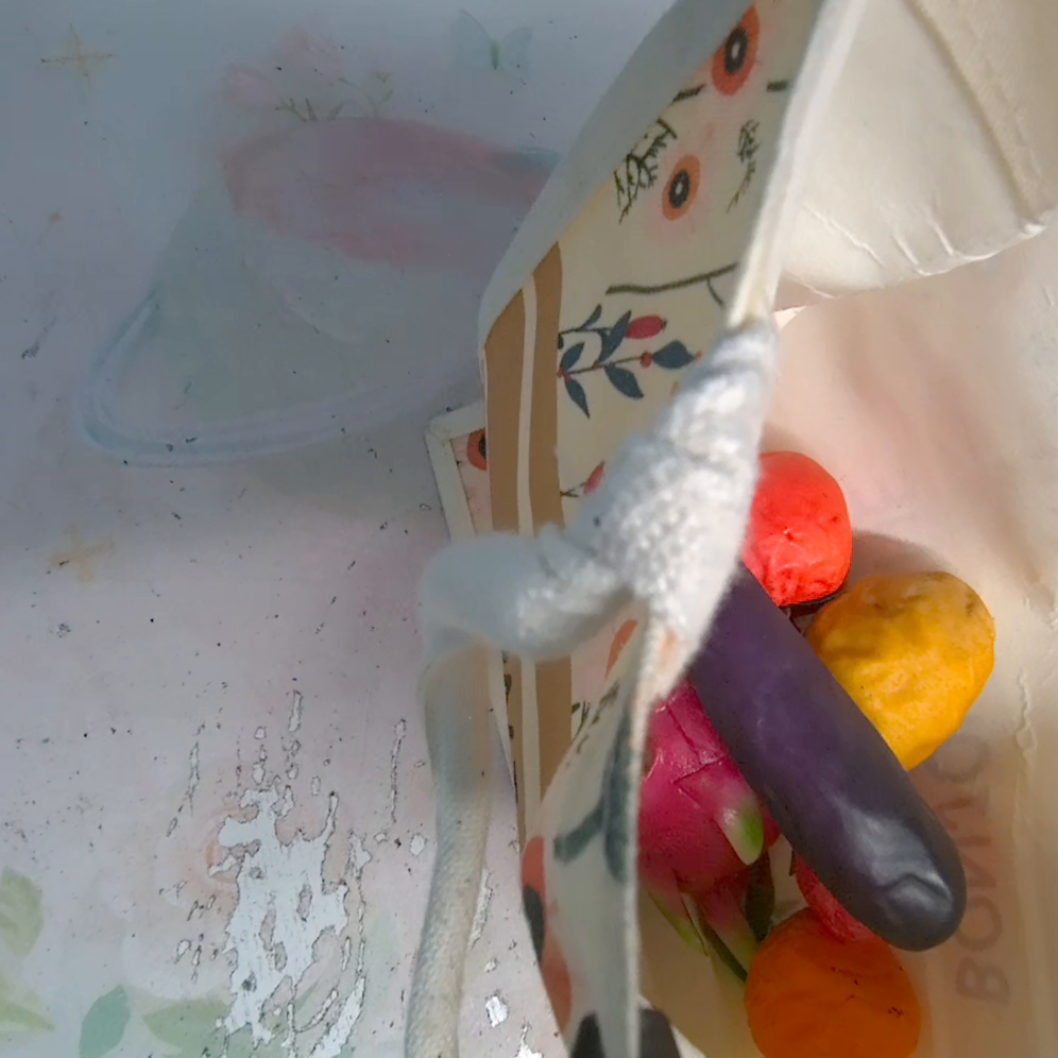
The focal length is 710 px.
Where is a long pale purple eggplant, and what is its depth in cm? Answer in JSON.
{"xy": [826, 777], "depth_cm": 23.4}
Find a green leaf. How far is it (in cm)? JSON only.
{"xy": [104, 1025], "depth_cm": 28.8}
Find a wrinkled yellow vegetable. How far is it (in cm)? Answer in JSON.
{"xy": [904, 635], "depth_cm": 26.4}
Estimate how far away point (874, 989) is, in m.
0.27
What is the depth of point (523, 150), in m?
0.38
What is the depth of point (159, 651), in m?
0.31
